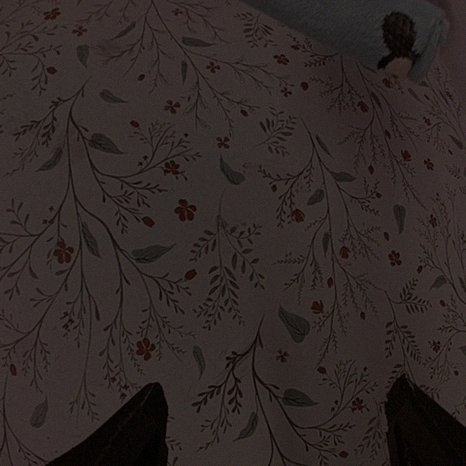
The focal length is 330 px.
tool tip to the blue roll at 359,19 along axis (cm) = 12.1
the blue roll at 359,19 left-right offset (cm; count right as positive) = 4.6
